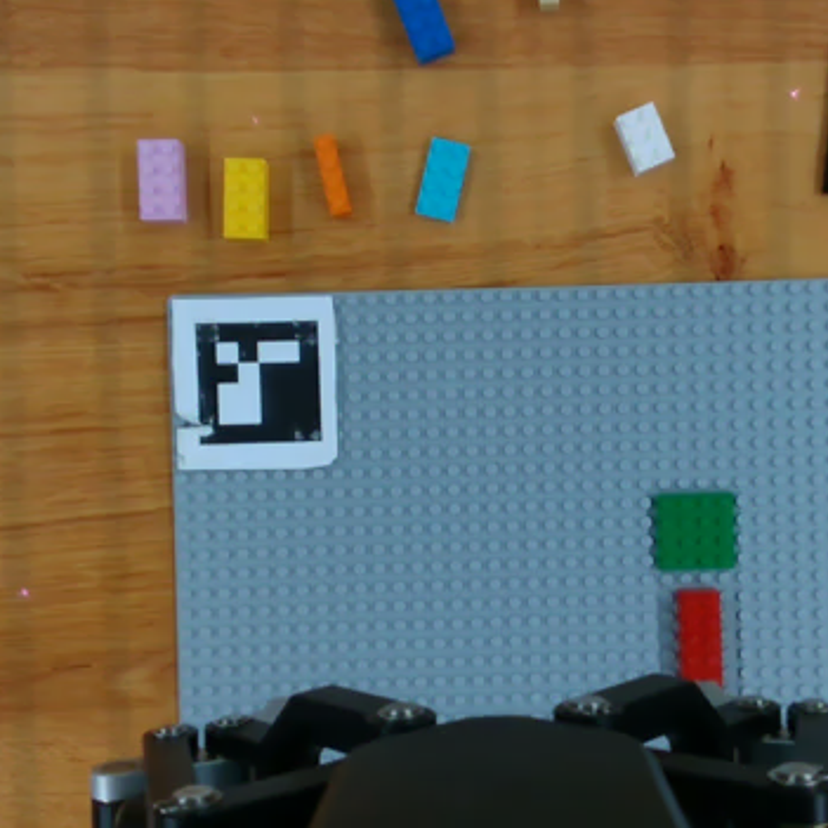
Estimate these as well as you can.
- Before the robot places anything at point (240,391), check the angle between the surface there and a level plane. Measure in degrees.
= 1
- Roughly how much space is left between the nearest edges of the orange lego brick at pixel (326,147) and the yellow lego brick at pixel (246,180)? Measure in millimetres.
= 20
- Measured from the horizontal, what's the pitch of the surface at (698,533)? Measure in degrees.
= 2
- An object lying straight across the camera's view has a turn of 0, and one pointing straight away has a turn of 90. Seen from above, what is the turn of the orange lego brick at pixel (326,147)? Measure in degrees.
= 79
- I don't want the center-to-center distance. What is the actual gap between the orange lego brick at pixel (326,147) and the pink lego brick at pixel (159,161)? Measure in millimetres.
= 53
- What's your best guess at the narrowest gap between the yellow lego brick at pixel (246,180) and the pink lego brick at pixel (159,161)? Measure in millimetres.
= 15
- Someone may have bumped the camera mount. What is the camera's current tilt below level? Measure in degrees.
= 86
